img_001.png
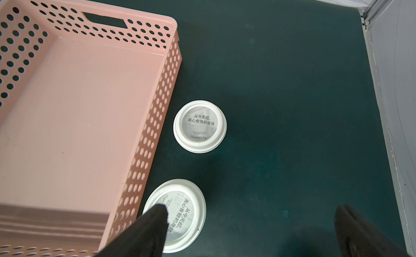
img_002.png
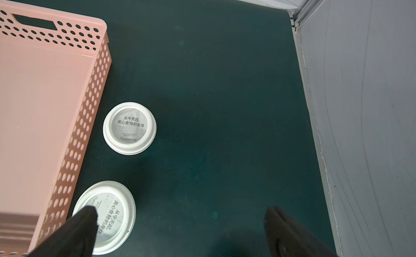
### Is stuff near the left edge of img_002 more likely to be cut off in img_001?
no

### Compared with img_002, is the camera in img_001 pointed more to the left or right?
left

